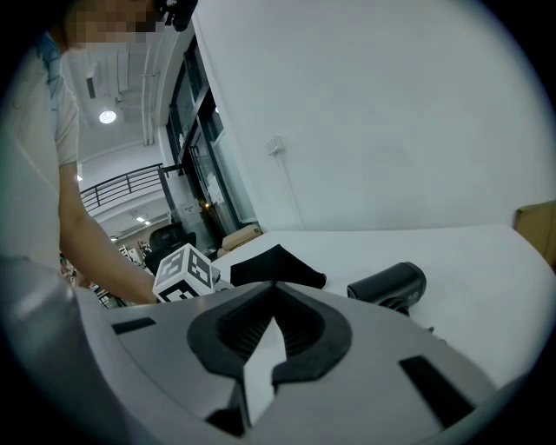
- What distance separates the spot near [387, 284] from the camera (metres)?
- 0.14 meters
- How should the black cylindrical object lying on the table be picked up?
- It should be grasped firmly around its body, with care taken that it does not roll away.
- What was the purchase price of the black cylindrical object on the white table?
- The photo does not reveal what the black cylindrical object cost.
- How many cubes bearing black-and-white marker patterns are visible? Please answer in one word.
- One
